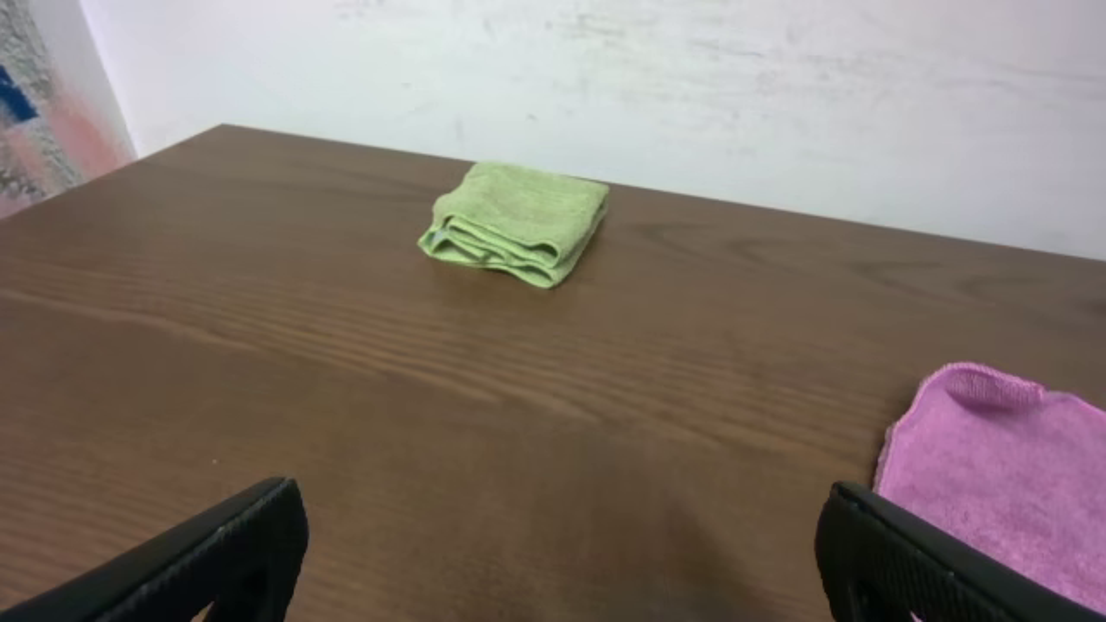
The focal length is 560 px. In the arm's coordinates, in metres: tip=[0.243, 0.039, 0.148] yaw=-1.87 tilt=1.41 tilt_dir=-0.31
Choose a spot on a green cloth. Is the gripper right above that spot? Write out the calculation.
Green cloth: pixel (521, 215)
Where the gripper would land: below the picture
Offset right in the picture ≈ -0.021 m
Offset up in the picture ≈ 0.371 m
Picture right, in the arm's axes = (cos(yaw), sin(yaw)) = (cos(-1.87), sin(-1.87)) = (-0.295, -0.956)
Picture up, in the arm's axes = (-sin(yaw), cos(yaw)) = (0.956, -0.295)
Move = offset right * picture right + offset up * picture up = -0.021 * (-0.295, -0.956) + 0.371 * (0.956, -0.295) = (0.361, -0.089) m
New position = tip + move = (0.243, 0.039) + (0.361, -0.089) = (0.604, -0.050) m
Length of the move = sqrt(0.361^2 + (-0.089)^2) = 0.372 m
Lined up (within 0.02 m)? 0.372 >= 0.02, so no
